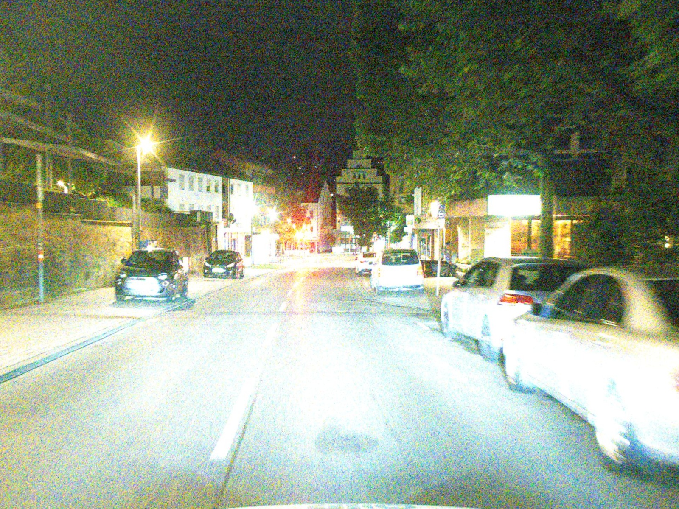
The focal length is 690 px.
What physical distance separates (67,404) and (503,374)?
5231 millimetres

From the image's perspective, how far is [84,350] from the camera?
10765 millimetres

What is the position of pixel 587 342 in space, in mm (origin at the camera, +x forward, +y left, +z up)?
(5652, -2027, -688)

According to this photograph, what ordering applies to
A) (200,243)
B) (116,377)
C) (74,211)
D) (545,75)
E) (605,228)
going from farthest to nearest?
(200,243) → (74,211) → (605,228) → (545,75) → (116,377)

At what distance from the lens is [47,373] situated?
876 centimetres

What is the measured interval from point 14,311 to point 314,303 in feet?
26.0

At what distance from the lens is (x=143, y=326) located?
558 inches

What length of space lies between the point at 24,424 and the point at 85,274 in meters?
18.3

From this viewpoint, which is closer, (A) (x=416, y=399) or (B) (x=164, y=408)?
(B) (x=164, y=408)

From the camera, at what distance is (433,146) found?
21.1 metres

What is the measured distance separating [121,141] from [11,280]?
5423 centimetres

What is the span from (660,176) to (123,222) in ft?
80.7

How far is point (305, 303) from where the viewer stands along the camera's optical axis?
1988 cm

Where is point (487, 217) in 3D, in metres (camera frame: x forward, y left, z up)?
(26.49, -5.71, 1.37)

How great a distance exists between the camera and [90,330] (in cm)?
1267

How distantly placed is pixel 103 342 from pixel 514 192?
16853 millimetres

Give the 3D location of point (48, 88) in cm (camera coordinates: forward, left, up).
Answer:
(2840, 1217, 663)

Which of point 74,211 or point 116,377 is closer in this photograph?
point 116,377

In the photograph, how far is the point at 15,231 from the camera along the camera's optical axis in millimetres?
17612

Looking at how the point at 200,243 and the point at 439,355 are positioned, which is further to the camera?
the point at 200,243

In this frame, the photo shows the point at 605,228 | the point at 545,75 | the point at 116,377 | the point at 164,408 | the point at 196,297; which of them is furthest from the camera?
the point at 196,297

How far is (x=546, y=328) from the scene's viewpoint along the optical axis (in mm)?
6834

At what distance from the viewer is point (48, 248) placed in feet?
65.3
